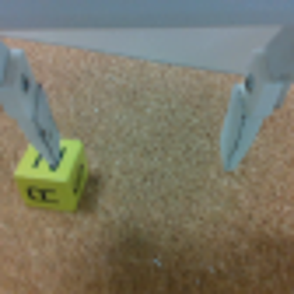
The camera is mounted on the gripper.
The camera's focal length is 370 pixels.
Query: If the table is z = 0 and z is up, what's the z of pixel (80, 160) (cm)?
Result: 2.5
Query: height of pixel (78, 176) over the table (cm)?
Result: 1.9
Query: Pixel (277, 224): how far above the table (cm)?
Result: 0.0
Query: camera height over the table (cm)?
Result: 21.1
